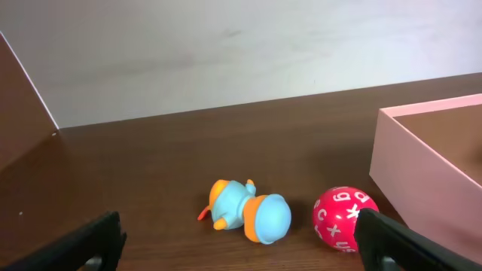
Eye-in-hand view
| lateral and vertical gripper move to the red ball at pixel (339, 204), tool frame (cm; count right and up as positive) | (9.5, -9.3) |
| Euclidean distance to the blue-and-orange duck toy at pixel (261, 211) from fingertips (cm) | 16.6 |
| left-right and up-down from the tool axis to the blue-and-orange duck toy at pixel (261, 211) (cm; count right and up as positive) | (2.1, -11.0) |
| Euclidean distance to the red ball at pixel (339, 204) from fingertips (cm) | 17.5 |
